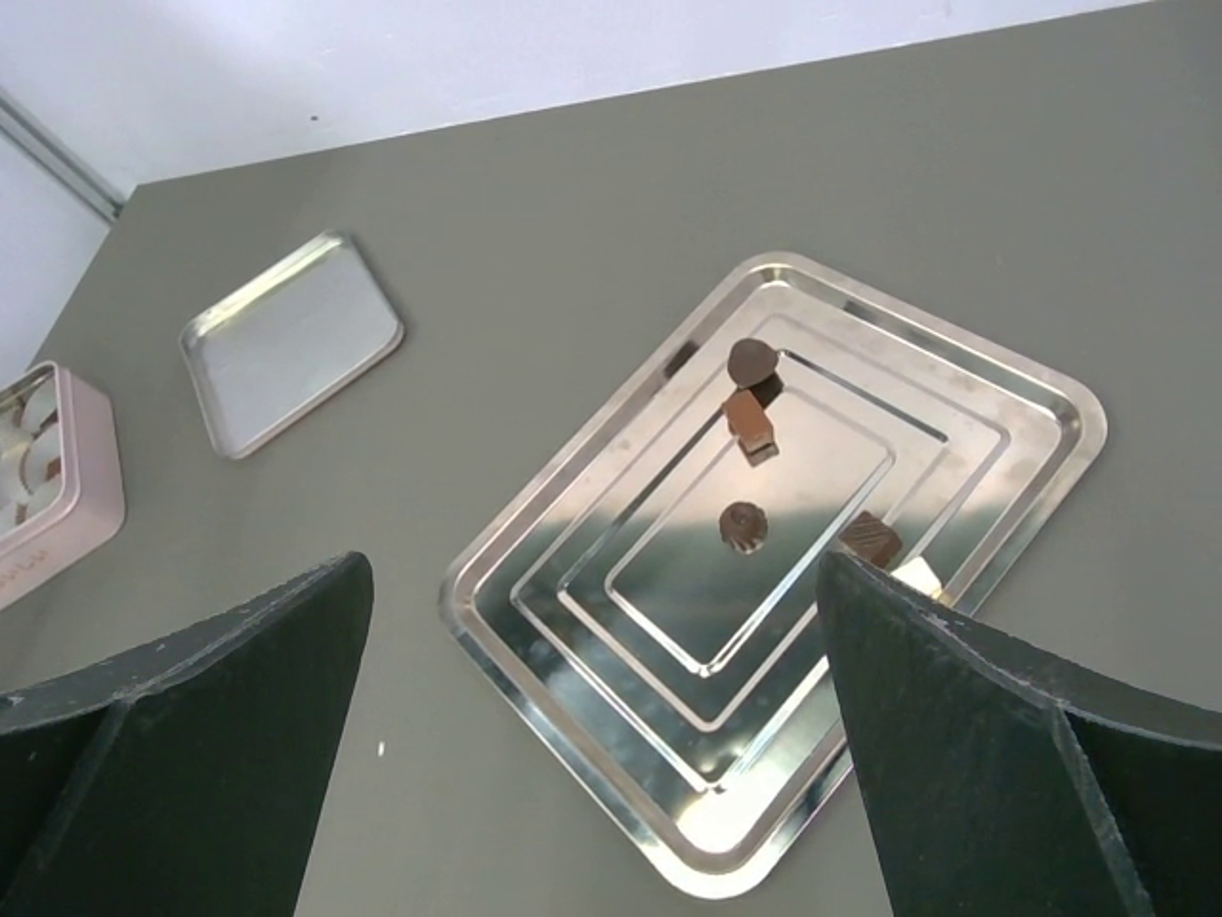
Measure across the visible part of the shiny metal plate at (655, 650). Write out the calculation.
Actual size ≈ 34.8 cm
Edges: (570, 768), (933, 318)
Apparent size = √((933 − 570)² + (768 − 318)²) = 578 px
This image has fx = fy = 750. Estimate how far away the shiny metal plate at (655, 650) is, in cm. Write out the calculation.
Distance from the camera = focal length × actual size ÷ apparent size = 750 × 34.8 ÷ 578 = 45.2 cm
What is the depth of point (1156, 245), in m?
0.456
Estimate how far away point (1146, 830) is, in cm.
6.0
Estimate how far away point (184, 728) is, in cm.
8.2
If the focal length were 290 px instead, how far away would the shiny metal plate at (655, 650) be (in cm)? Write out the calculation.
Distance from the camera = focal length × actual size ÷ apparent size = 290 × 34.8 ÷ 578 = 17.5 cm
